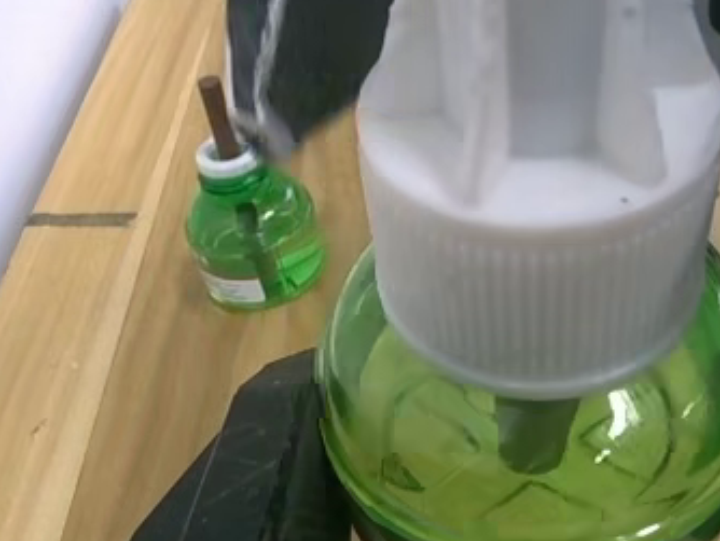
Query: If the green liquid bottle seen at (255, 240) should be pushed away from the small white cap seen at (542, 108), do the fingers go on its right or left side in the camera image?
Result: right
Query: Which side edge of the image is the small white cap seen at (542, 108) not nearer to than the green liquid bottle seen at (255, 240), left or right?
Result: left
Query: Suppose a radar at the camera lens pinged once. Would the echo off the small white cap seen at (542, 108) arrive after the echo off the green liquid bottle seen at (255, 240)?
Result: no
